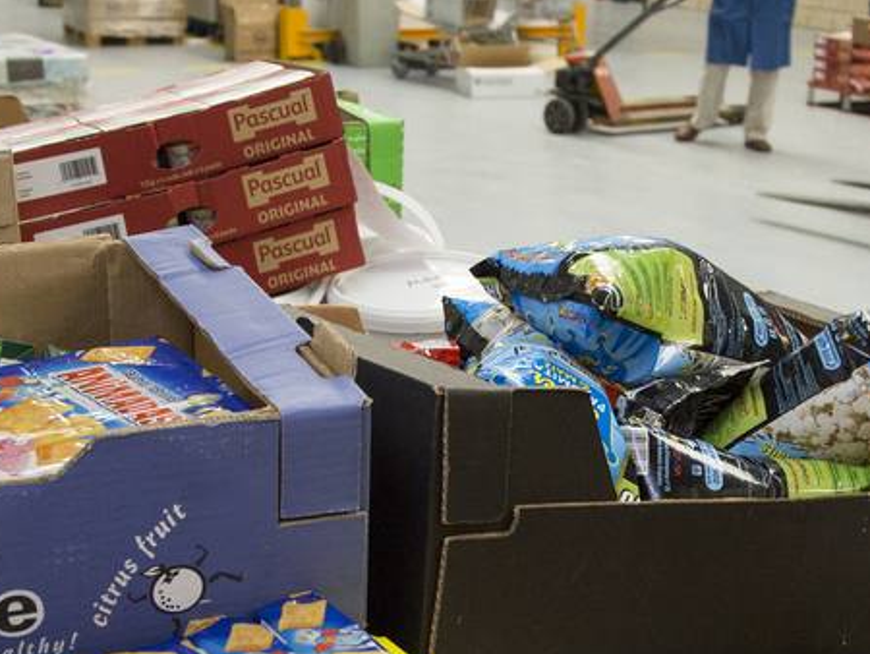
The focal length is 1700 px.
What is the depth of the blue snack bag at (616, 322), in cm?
194.8
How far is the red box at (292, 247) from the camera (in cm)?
254.5
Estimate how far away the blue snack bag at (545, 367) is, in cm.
182.1
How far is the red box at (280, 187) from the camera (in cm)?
249.6
